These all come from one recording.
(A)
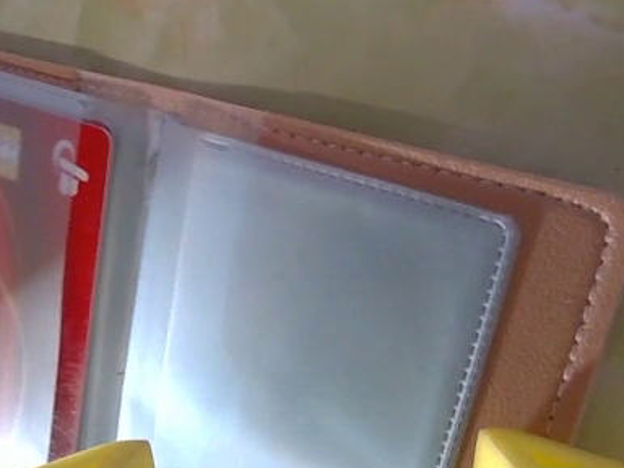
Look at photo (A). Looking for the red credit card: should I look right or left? left
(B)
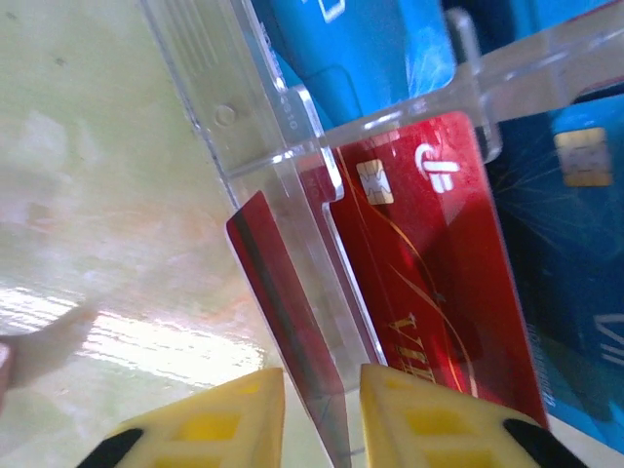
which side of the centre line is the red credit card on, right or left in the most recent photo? right
